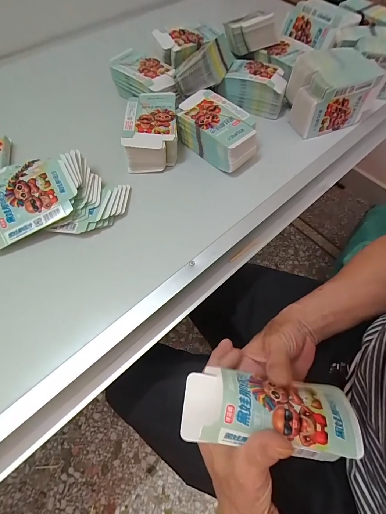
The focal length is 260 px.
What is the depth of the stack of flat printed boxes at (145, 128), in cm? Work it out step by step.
Edge pixels: (149, 93), (149, 172)
True size ≈ 14.1 cm
Size in the image = 172 − 93 = 79 px
Distance from the camera = focal length × true size ÷ size in the image = 260 × 14.1 ÷ 79 = 46.4 cm
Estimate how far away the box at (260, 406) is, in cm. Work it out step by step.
Edge pixels: (183, 403), (360, 427)
True size ≈ 16.2 cm
Size in the image = √((360 − 183)² + (427 − 403)²) = 179 px
Distance from the camera = focal length × true size ÷ size in the image = 260 × 16.2 ÷ 179 = 23.5 cm
